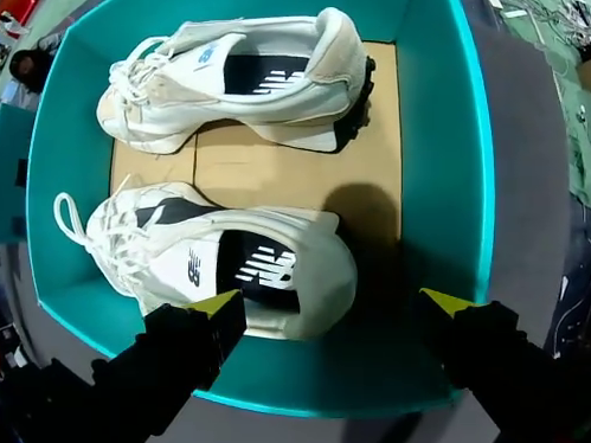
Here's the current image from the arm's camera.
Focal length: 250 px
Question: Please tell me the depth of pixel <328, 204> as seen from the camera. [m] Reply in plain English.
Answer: 0.229 m.

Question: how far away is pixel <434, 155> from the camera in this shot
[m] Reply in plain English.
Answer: Depth: 0.144 m.

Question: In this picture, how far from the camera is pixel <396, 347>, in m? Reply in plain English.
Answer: Its depth is about 0.165 m.

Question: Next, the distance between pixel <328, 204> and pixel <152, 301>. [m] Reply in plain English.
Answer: They're about 0.173 m apart.

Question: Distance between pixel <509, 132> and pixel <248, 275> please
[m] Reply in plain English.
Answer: 0.318 m

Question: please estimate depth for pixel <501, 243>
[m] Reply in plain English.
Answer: The camera is 0.211 m from pixel <501, 243>.

